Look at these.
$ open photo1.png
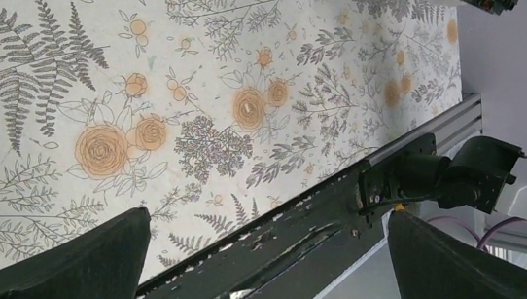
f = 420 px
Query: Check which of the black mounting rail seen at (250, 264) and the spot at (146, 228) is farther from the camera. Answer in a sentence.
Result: Measured from the camera, the farther of the black mounting rail seen at (250, 264) and the spot at (146, 228) is the black mounting rail seen at (250, 264).
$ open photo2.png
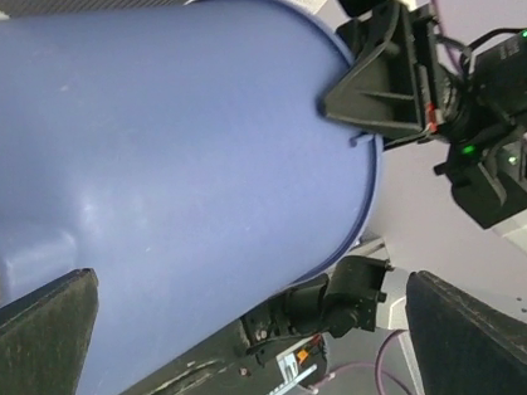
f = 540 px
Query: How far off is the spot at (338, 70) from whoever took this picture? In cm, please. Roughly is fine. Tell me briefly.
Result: The spot at (338, 70) is at a depth of 37 centimeters.
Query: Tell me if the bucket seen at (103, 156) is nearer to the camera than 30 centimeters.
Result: Yes.
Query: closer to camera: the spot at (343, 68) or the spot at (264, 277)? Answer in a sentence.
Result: Between the spot at (264, 277) and the spot at (343, 68), the nearer to the camera turns out to be the spot at (264, 277).
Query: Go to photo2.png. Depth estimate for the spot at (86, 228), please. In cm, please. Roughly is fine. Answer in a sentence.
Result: Relative to the camera, the spot at (86, 228) sits at a depth of 20 centimeters.
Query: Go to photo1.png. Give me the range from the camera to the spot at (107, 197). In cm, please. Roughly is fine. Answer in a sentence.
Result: Looking through the camera, the spot at (107, 197) is about 32 centimeters away.
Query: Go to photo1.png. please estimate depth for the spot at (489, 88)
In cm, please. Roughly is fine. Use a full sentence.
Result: The camera's distance to the spot at (489, 88) comes out to 78 centimeters.
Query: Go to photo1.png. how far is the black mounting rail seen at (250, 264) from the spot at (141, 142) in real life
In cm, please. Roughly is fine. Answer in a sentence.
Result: The 3D distance between the spot at (141, 142) and the black mounting rail seen at (250, 264) comes to 17 centimeters.
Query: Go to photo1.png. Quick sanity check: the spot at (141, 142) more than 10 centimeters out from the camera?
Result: Yes.
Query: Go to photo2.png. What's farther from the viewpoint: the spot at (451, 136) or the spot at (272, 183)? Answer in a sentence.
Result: In terms of distance to the camera, between the spot at (451, 136) and the spot at (272, 183) the larger belongs to the spot at (451, 136).
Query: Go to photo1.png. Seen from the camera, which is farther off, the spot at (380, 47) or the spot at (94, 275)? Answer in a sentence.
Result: In terms of distance to the camera, between the spot at (380, 47) and the spot at (94, 275) the larger belongs to the spot at (380, 47).
